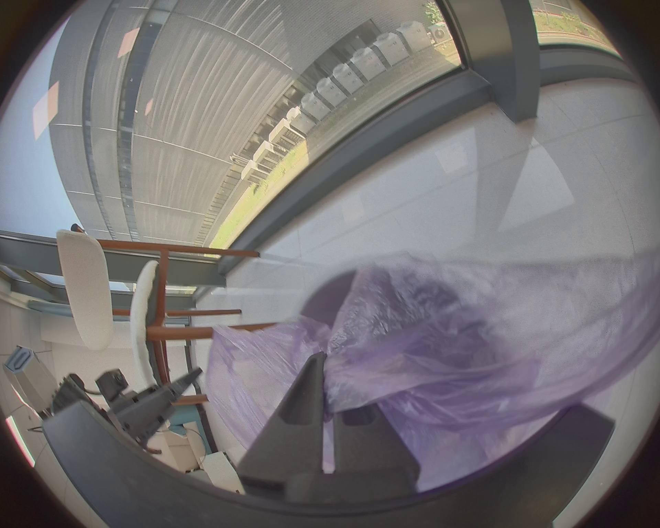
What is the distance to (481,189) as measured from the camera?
240mm

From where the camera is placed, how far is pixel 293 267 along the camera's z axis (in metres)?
0.56

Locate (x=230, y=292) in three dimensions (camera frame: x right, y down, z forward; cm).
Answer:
(-57.3, 16.3, 95.5)

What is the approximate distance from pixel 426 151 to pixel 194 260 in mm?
1181

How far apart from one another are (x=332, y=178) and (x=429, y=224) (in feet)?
0.87

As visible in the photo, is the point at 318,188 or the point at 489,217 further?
the point at 318,188

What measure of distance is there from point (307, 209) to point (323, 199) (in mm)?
66

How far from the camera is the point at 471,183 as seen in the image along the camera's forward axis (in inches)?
9.91

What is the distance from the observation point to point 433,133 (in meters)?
0.29

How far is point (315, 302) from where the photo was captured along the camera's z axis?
1.592 ft

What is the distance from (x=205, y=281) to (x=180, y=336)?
81.1 centimetres

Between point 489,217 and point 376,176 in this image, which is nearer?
point 489,217

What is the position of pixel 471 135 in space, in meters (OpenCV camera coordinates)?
(0.282, -0.255, 0.243)

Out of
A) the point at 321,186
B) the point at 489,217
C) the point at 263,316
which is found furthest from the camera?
the point at 263,316

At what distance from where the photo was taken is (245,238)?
2.391 ft

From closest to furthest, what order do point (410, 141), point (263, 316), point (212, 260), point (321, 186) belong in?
point (410, 141), point (321, 186), point (263, 316), point (212, 260)

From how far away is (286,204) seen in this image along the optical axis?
0.54 m

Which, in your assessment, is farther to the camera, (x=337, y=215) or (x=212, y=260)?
(x=212, y=260)

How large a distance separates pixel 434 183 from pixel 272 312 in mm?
635

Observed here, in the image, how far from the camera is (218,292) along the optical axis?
115.1cm

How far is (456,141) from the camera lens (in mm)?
265

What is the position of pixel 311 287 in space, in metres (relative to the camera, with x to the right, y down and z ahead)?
(-0.049, 0.066, 0.502)

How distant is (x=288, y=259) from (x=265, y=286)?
18.1 cm
